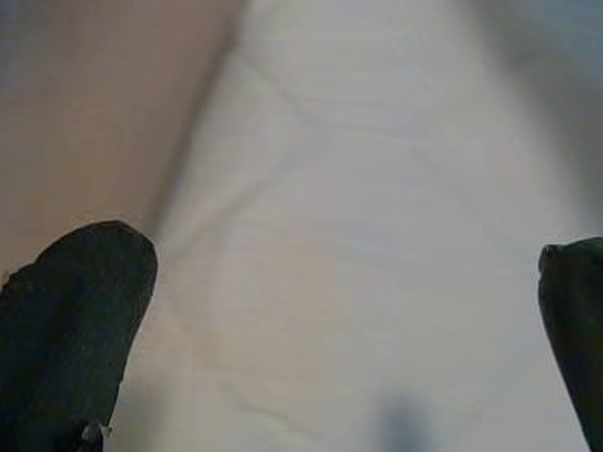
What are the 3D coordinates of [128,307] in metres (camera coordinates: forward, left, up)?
(0.091, 0.026, -0.012)

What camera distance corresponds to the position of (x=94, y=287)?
7.9cm

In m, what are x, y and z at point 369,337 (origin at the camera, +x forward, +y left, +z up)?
(0.200, -0.022, -0.036)

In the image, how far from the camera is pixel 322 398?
0.621ft

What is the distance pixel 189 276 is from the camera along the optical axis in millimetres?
210

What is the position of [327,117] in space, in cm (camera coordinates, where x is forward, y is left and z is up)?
(25.2, -1.0, 4.4)

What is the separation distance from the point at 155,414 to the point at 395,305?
0.083 meters

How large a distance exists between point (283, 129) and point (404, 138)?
49 millimetres

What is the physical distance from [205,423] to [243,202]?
8.1 cm

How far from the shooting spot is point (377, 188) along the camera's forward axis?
233 mm

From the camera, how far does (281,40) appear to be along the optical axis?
277mm

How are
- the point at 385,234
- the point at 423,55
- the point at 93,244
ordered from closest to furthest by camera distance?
the point at 93,244 → the point at 385,234 → the point at 423,55

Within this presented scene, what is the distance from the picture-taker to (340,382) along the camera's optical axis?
192 mm

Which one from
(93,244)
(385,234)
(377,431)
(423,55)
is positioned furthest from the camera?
(423,55)

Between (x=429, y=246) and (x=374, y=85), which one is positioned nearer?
(x=429, y=246)

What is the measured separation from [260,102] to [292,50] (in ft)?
0.112

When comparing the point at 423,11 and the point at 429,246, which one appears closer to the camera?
the point at 429,246

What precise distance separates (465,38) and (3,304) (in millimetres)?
253

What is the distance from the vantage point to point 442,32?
0.928ft

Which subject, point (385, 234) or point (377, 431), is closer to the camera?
point (377, 431)

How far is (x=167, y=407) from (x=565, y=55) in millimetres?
224

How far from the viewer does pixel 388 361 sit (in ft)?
0.643

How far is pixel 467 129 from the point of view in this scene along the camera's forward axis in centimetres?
25.1
